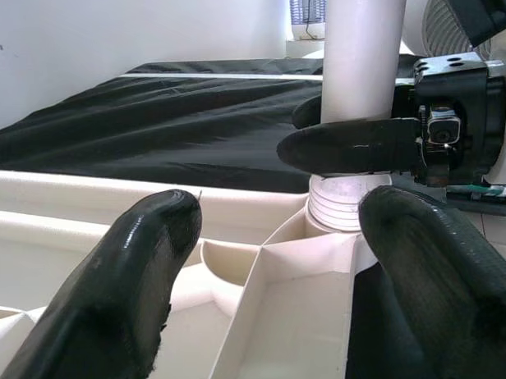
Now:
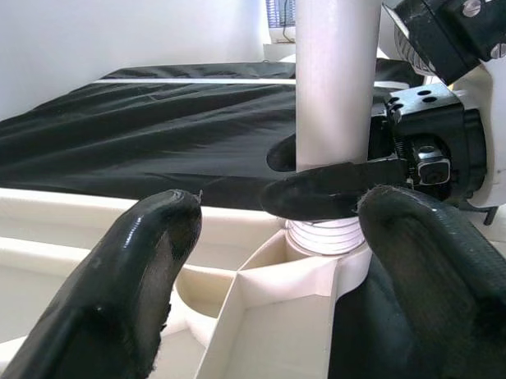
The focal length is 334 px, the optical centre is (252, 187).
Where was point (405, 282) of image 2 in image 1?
on the gripper
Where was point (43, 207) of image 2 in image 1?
[74, 192]
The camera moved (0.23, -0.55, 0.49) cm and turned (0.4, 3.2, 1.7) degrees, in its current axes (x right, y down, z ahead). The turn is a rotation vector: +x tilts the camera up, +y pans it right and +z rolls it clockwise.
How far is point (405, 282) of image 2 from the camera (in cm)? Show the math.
In image 1: it moves with the camera, so can't triangulate
Depth ≈ 7.9 cm
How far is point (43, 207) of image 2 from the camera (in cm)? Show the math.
In image 1: (74, 192)
Lens distortion: small
Without the rotation = (74, 192) rotated by (-0.4, -3.2, -1.7) degrees = (50, 200)
Shift in x = 50 - 43 = 7 px, too small to triangulate
Depth ≈ 24.2 cm
